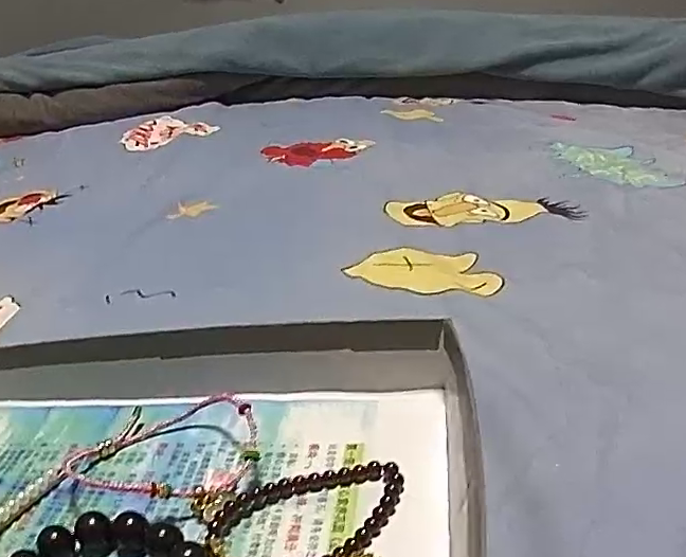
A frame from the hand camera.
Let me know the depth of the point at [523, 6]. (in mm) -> 2095 mm.
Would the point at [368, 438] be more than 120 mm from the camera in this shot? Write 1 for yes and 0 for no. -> 1
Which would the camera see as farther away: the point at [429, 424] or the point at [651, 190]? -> The point at [651, 190].
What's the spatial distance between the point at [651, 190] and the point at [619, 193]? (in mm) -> 43 mm.
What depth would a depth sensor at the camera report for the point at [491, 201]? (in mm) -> 544 mm.
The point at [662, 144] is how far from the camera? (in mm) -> 753 mm.
